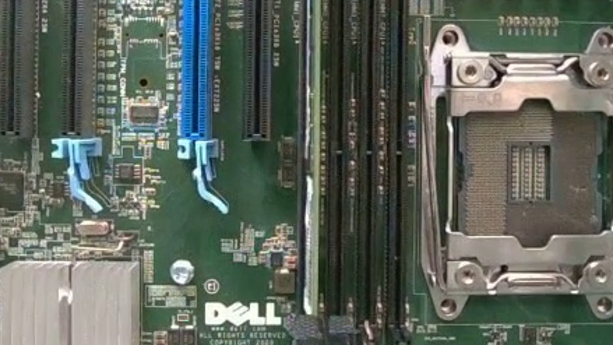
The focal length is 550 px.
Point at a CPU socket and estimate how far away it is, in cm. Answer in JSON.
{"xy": [534, 180], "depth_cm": 19.5}
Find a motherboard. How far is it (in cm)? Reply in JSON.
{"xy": [235, 73], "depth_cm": 19.5}
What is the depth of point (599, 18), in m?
0.198
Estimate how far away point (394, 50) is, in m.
0.193
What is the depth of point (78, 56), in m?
0.186
